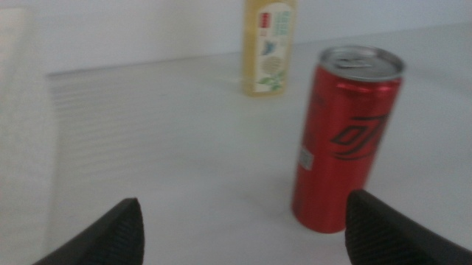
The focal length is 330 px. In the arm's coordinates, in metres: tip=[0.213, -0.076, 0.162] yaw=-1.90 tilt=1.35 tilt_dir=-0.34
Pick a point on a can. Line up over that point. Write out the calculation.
Can: at (346, 138)
Where the gripper would land: below the picture
Offset right in the picture ≈ 0.071 m
Offset up in the picture ≈ 0.100 m
Picture right, in the arm's axes = (cos(yaw), sin(yaw)) = (cos(-1.90), sin(-1.90)) = (-0.323, -0.946)
Picture up, in the arm's axes = (-sin(yaw), cos(yaw)) = (0.946, -0.323)
Move = offset right × picture right + offset up × picture up = 0.071 × (-0.323, -0.946) + 0.100 × (0.946, -0.323) = (0.072, -0.099) m
Target = tip + move = (0.213, -0.076) + (0.072, -0.099) = (0.285, -0.175) m
Distance to move = √(0.072² + (-0.099)²) = 0.122 m
Lined up before moving (within 0.02 m)? 0.122 ≥ 0.02, so no
